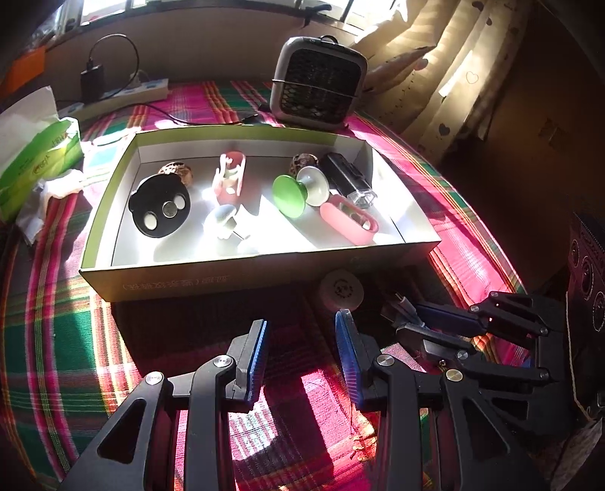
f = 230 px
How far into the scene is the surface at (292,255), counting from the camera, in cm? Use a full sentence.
The range from the camera to the surface at (292,255) is 11.8 cm.
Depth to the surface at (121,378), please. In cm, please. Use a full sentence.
The z-distance from the camera to the surface at (121,378) is 8.4 cm.
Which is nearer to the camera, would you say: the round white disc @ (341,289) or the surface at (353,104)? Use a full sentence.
Comparing how far the round white disc @ (341,289) and the surface at (353,104) are from the camera, the nearer is the round white disc @ (341,289).
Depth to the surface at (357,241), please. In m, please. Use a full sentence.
The range from the camera to the surface at (357,241) is 0.179 m.
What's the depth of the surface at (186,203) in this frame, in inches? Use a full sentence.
Relative to the camera, the surface at (186,203) sits at a depth of 5.8 in.
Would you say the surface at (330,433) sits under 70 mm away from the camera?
No
